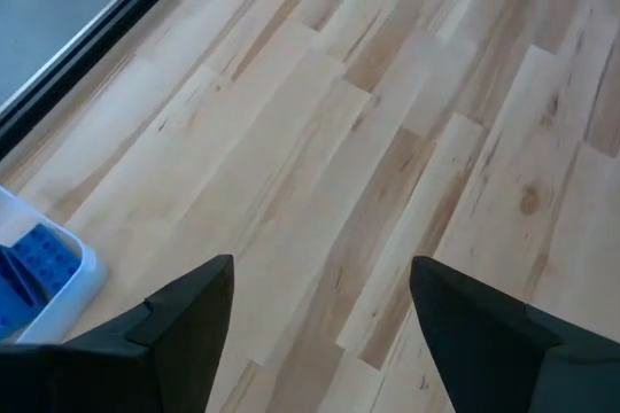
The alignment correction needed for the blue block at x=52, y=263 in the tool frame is 21 cm left and 9 cm down.
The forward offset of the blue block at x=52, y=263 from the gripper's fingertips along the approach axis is 17 cm.
